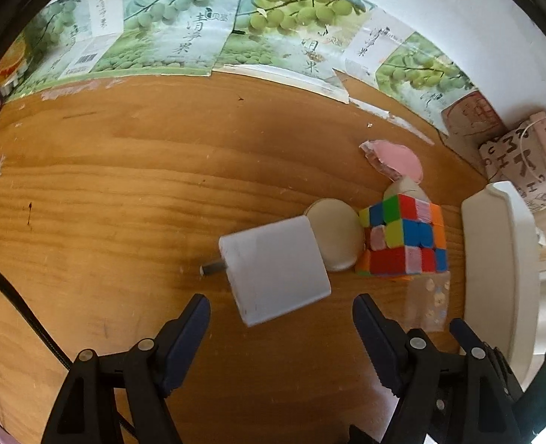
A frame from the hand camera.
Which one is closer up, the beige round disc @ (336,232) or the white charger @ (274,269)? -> The white charger.
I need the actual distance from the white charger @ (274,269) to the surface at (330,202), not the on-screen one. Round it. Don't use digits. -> Seven centimetres.
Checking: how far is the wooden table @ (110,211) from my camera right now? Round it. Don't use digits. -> Fourteen centimetres.
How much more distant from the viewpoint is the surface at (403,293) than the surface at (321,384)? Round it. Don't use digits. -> Four centimetres.
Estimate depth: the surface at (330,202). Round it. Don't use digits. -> Sixteen centimetres.
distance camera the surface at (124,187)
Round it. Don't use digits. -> Fourteen centimetres.
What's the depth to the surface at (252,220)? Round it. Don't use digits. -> Sixteen centimetres.
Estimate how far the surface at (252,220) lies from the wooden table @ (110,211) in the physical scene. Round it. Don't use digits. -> Eleven centimetres.
